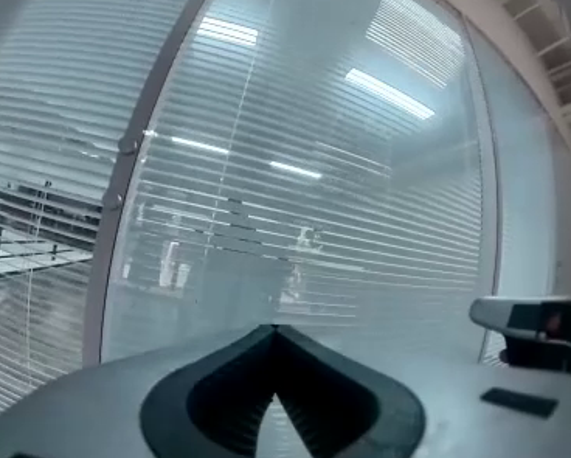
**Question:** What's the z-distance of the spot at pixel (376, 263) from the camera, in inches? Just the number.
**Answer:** 20.2

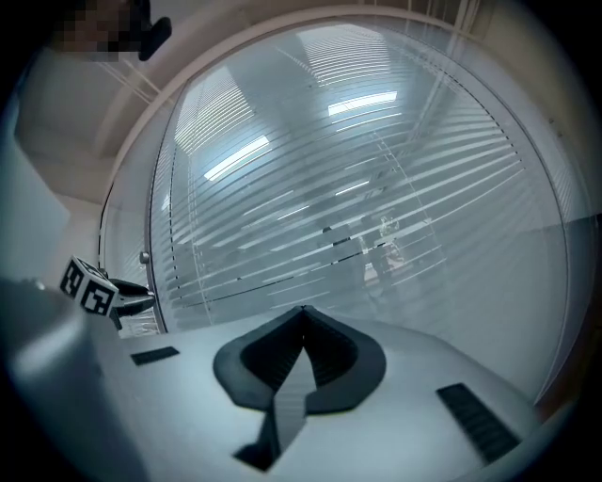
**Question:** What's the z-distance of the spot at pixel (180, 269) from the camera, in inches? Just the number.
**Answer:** 9.2

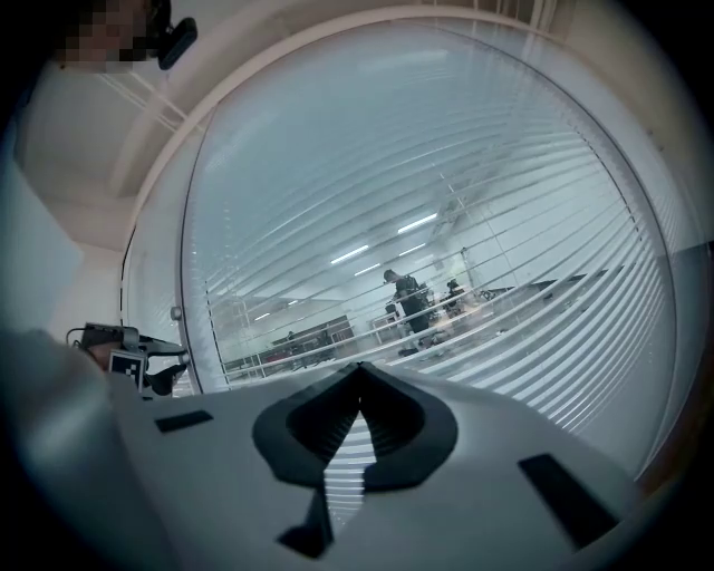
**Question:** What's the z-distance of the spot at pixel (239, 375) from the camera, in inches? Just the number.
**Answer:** 9.2

